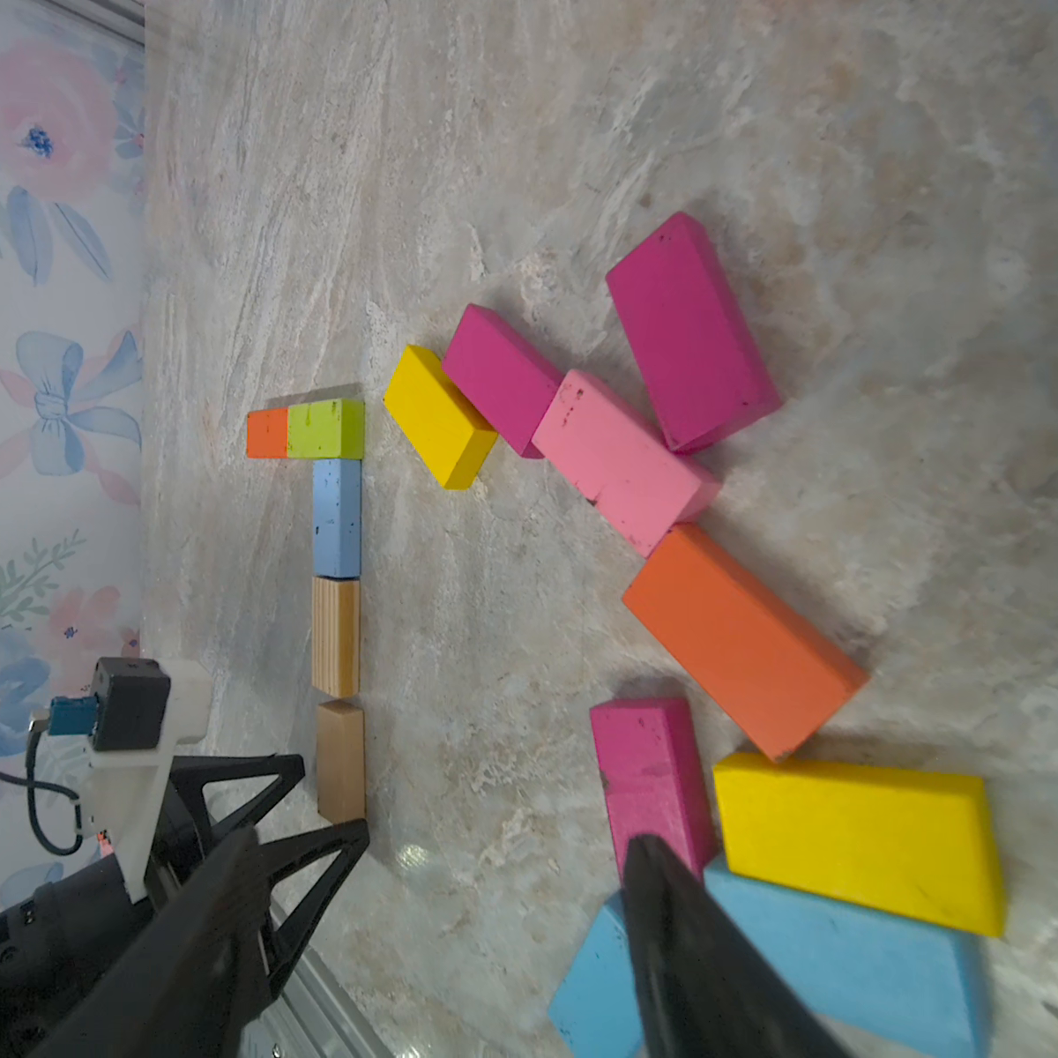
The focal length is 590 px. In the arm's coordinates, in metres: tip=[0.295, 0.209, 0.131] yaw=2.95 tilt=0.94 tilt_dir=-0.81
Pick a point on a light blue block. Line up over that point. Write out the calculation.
Light blue block: pixel (880, 972)
Spot straight below the gripper: (735, 731)
Offset right in the image ≈ 0.032 m
Offset up in the image ≈ -0.047 m
Image right, in the arm's axes = (cos(yaw), sin(yaw)) = (cos(2.95), sin(2.95)) = (-0.982, 0.190)
Image up, in the arm's axes = (-sin(yaw), cos(yaw)) = (-0.190, -0.982)
Move = offset right * image right + offset up * image up = 0.032 * (-0.982, 0.190) + (-0.047) * (-0.190, -0.982) = (-0.022, 0.052) m
Target = tip + move = (0.295, 0.209) + (-0.022, 0.052) = (0.273, 0.261) m
Distance to move = sqrt((-0.022)^2 + 0.052^2) = 0.056 m
Lined up already (within 0.02 m)? 0.056 >= 0.02, so no
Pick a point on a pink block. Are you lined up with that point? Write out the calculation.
Pink block: pixel (680, 314)
Spot straight below the gripper: (735, 731)
Offset right in the image ≈ -0.014 m
Offset up in the image ≈ 0.112 m
Image right, in the arm's axes = (cos(yaw), sin(yaw)) = (cos(2.95), sin(2.95)) = (-0.982, 0.190)
Image up, in the arm's axes = (-sin(yaw), cos(yaw)) = (-0.190, -0.982)
Move = offset right * image right + offset up * image up = -0.014 * (-0.982, 0.190) + 0.112 * (-0.190, -0.982) = (-0.008, -0.113) m
Target = tip + move = (0.295, 0.209) + (-0.008, -0.113) = (0.287, 0.096) m
Distance to move = sqrt((-0.008)^2 + (-0.113)^2) = 0.113 m
Lined up (within 0.02 m)? 0.113 >= 0.02, so no
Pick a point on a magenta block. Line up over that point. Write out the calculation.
Magenta block: pixel (644, 733)
Spot straight below the gripper: (735, 731)
Offset right in the image ≈ -0.028 m
Offset up in the image ≈ -0.007 m
Image right, in the arm's axes = (cos(yaw), sin(yaw)) = (cos(2.95), sin(2.95)) = (-0.982, 0.190)
Image up, in the arm's axes = (-sin(yaw), cos(yaw)) = (-0.190, -0.982)
Move = offset right * image right + offset up * image up = -0.028 * (-0.982, 0.190) + (-0.007) * (-0.190, -0.982) = (0.029, 0.002) m
Target = tip + move = (0.295, 0.209) + (0.029, 0.002) = (0.324, 0.211) m
Distance to move = sqrt(0.029^2 + 0.002^2) = 0.029 m
Lined up already (within 0.02 m)? 0.029 >= 0.02, so no
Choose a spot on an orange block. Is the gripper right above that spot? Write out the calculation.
Orange block: pixel (780, 677)
Spot straight below the gripper: (735, 731)
Offset right in the image ≈ 0.012 m
Offset up in the image ≈ 0.016 m
Image right, in the arm's axes = (cos(yaw), sin(yaw)) = (cos(2.95), sin(2.95)) = (-0.982, 0.190)
Image up, in the arm's axes = (-sin(yaw), cos(yaw)) = (-0.190, -0.982)
Move = offset right * image right + offset up * image up = 0.012 * (-0.982, 0.190) + 0.016 * (-0.190, -0.982) = (-0.015, -0.013) m
Target = tip + move = (0.295, 0.209) + (-0.015, -0.013) = (0.280, 0.196) m
Distance to move = sqrt((-0.015)^2 + (-0.013)^2) = 0.01985 m
Lined up (within 0.02 m)? 0.01985 < 0.02, so yes
